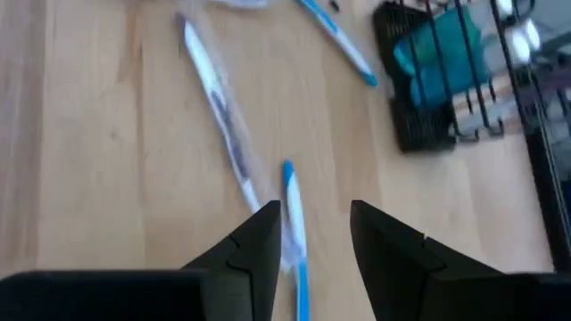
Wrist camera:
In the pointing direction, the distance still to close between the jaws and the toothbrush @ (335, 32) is 17.7 cm.
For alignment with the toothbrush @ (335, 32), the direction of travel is right.
